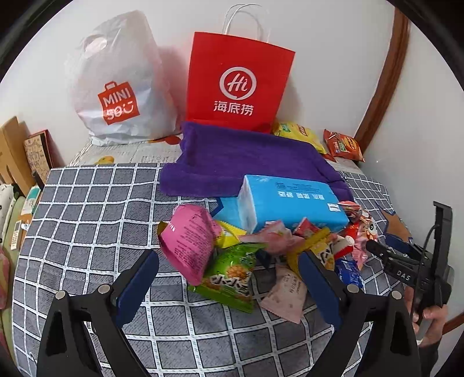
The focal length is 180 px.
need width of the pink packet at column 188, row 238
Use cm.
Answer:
5.6 cm
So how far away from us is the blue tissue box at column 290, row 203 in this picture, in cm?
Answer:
22.0 cm
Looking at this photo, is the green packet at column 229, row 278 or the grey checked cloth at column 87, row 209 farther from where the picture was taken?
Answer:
The grey checked cloth
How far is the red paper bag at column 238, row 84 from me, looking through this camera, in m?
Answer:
0.344 m
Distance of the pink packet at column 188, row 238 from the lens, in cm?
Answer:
16.4 cm
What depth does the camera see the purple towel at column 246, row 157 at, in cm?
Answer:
38.8 cm
